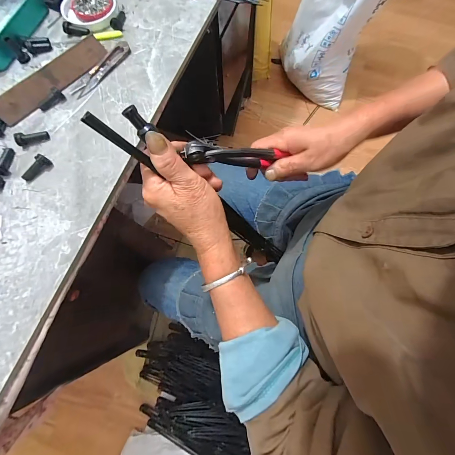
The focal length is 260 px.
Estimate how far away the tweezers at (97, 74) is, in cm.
41.1
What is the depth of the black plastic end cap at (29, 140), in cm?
36.0
